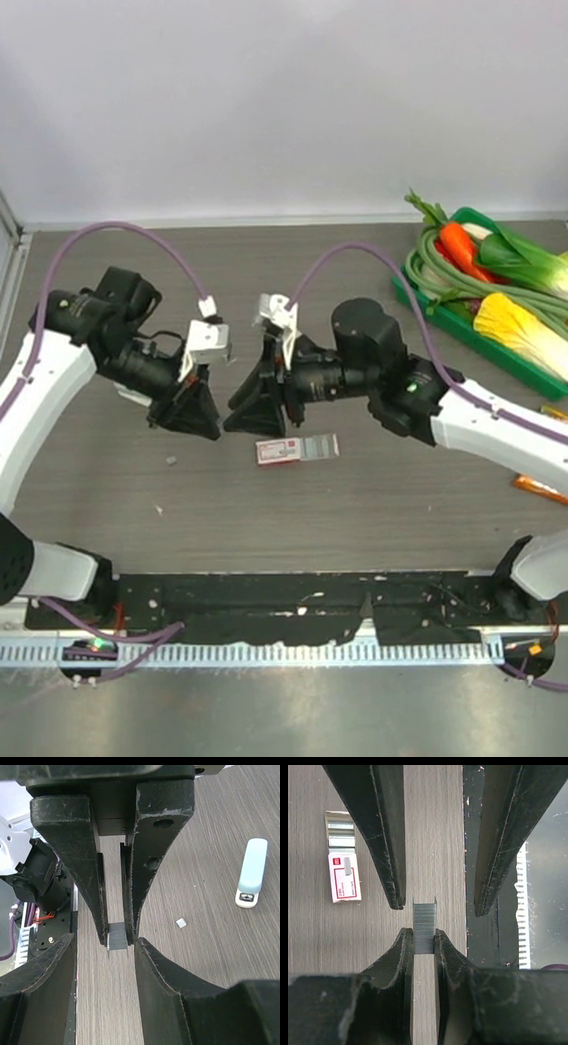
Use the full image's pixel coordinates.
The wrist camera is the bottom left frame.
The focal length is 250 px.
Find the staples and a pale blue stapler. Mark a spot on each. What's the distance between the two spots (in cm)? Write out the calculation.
Staples: at (117, 938), depth ~ 16.5 cm
Pale blue stapler: at (252, 873), depth ~ 33.7 cm
Difference across the image ~ 20.2 cm
Depth difference = 33.7 - 16.5 = 17.2 cm
Total distance = sqrt(difference across the image**2 + depth difference**2) = sqrt(20.2**2 + 17.2**2) = 26.5 cm
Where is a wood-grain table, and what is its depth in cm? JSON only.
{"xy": [209, 809], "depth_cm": 48.0}
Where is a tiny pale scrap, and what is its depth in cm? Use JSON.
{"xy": [181, 923], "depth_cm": 39.4}
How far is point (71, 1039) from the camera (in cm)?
37.1
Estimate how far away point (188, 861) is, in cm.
44.2
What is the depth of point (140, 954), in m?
0.12
